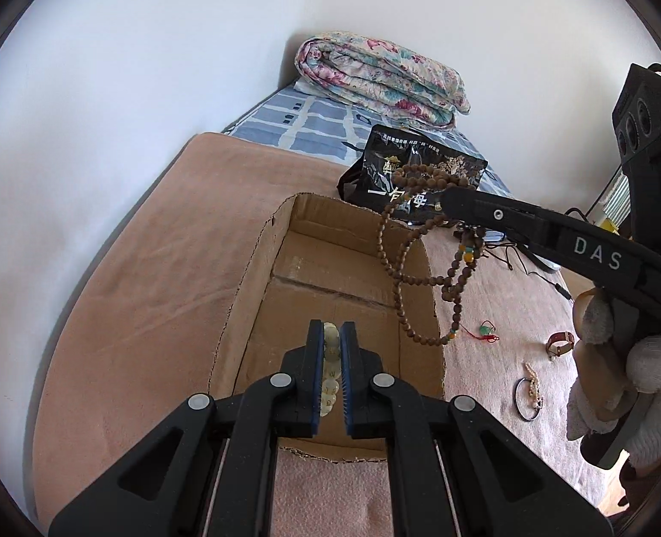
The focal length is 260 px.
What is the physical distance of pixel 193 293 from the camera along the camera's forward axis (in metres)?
0.245

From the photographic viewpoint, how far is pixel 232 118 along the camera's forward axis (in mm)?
565

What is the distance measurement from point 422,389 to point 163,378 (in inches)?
9.09

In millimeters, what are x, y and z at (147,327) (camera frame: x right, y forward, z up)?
(-177, 205, -58)

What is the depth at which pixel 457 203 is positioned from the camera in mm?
132

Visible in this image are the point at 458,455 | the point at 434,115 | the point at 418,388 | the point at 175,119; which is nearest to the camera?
the point at 458,455

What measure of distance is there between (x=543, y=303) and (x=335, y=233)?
18.64 inches

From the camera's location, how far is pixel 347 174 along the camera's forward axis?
39.2 cm

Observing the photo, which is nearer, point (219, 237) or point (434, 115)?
point (219, 237)

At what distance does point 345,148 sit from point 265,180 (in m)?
0.273

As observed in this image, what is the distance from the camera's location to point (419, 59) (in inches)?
28.91

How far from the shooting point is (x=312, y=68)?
2.534 feet

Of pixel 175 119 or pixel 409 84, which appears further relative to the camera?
pixel 409 84

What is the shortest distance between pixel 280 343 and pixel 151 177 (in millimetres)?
322

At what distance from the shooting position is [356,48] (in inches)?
27.64

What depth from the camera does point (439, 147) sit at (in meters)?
0.339

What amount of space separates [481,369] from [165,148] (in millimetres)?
568

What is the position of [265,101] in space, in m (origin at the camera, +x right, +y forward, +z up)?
(-0.215, 0.731, 0.552)

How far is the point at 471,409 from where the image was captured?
62 millimetres

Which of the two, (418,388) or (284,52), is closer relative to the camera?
(418,388)

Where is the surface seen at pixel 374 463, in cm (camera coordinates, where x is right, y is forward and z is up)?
(4.0, 18.9, -17.8)

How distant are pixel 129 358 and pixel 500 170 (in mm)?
2079

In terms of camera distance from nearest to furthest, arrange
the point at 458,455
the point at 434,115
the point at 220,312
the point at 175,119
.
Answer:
the point at 458,455 → the point at 220,312 → the point at 175,119 → the point at 434,115
